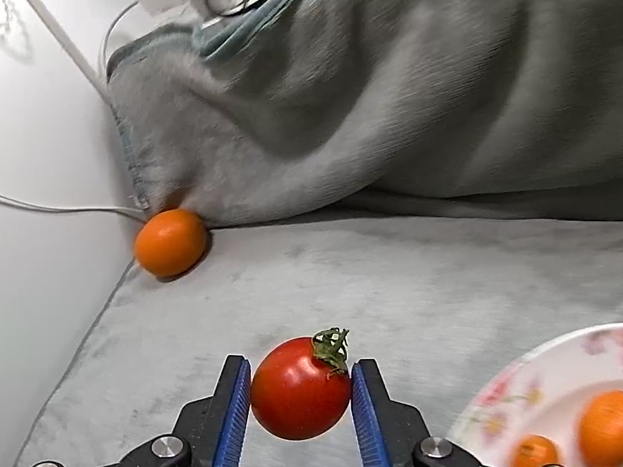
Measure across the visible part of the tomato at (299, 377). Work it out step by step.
Real size ≈ 3.1 cm
Edges: (296, 338), (304, 439)
Size in pixels = √((304 - 296)² + (439 - 338)²) = 101 px
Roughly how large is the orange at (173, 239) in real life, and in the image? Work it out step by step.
Real size ≈ 7.6 cm
Edges: (144, 269), (197, 216)
Size in pixels = √((197 - 144)² + (269 - 216)²) = 75 px
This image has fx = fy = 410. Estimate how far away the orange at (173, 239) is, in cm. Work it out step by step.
Distance from the camera = focal length × real size / size in pixels = 410 × 7.6 / 75 = 41.5 cm
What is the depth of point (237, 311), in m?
0.337
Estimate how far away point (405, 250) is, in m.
0.293
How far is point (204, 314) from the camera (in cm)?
35.3
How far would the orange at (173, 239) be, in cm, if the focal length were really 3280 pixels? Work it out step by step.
Distance from the camera = focal length × real size / size in pixels = 3280 × 7.6 / 75 = 332.4 cm
